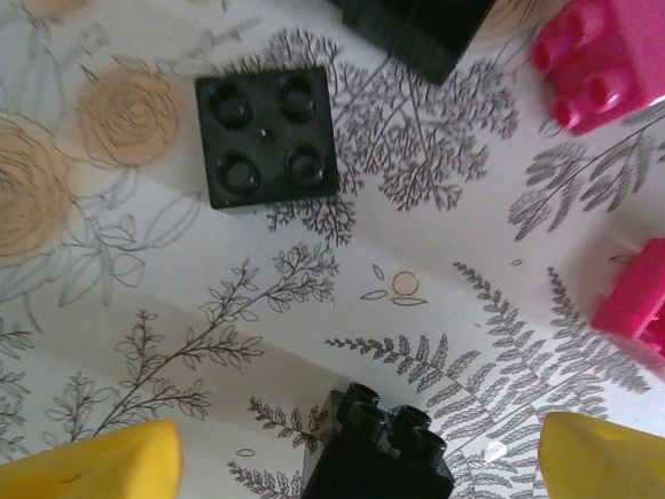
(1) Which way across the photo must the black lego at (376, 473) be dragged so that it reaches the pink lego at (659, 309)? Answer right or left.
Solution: Right.
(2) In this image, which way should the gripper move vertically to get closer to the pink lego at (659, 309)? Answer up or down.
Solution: Up.
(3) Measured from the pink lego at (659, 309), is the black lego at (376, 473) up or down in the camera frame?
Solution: Down.
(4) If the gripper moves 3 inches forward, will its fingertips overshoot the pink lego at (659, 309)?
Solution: Yes.
